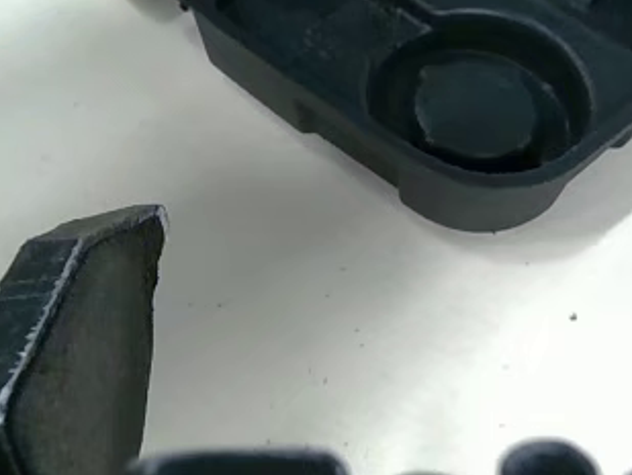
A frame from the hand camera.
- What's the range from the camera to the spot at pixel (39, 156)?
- The spot at pixel (39, 156) sits about 221 millimeters away.
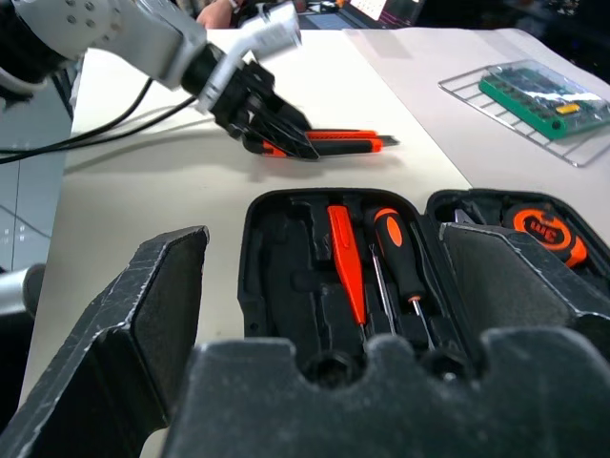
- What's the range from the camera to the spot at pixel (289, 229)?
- The spot at pixel (289, 229) sits about 298 millimeters away.
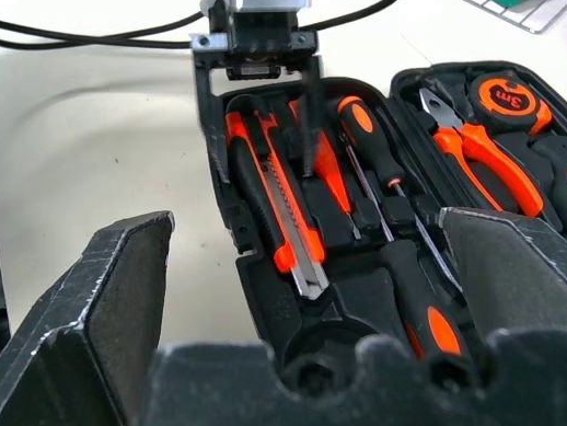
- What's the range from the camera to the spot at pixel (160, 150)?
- The spot at pixel (160, 150) sits about 311 millimeters away.
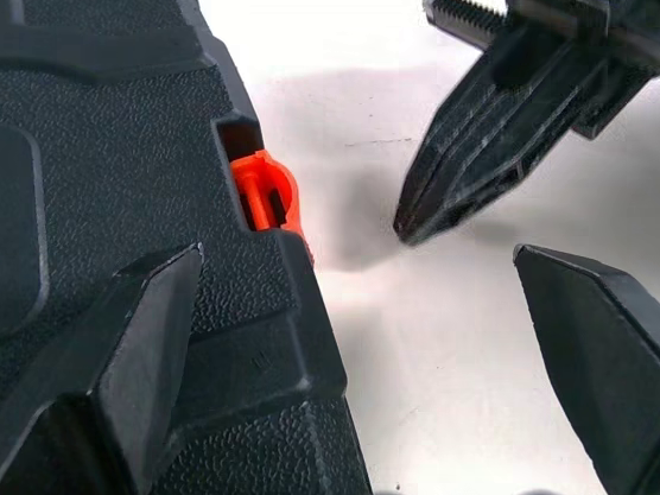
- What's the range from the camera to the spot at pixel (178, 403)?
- The spot at pixel (178, 403) sits about 87 millimeters away.
